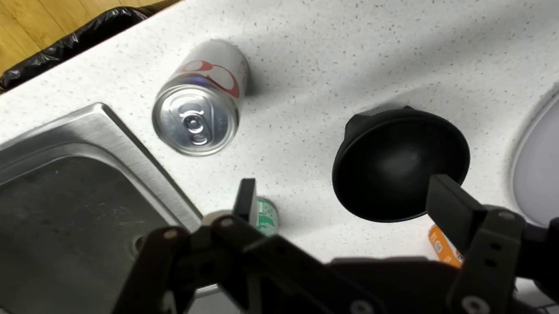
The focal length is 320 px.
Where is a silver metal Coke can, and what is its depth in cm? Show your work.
Pixel: (198, 101)
Endpoints: (163, 87), (240, 107)
Apparent span = √((240 − 163)² + (107 − 87)²) = 80 px
Actual span ≈ 5.0 cm
Distance = focal length × actual span / apparent span = 320 × 5.0 / 80 = 20.0 cm
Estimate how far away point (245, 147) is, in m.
0.343
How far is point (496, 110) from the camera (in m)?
0.324
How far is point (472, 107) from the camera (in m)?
0.321
